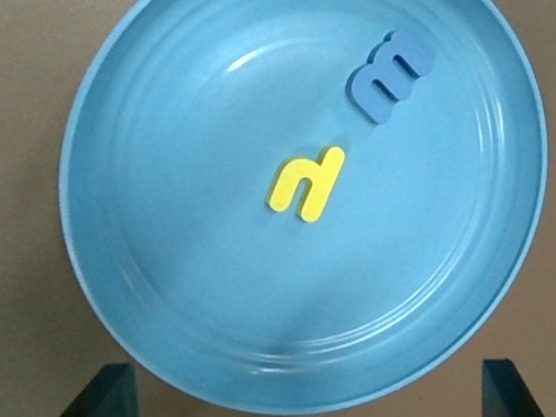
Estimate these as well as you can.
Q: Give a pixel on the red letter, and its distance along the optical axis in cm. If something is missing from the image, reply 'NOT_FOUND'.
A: NOT_FOUND
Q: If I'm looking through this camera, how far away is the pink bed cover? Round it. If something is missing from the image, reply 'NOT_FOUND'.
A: NOT_FOUND
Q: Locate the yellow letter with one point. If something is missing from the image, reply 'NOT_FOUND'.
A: (305, 182)
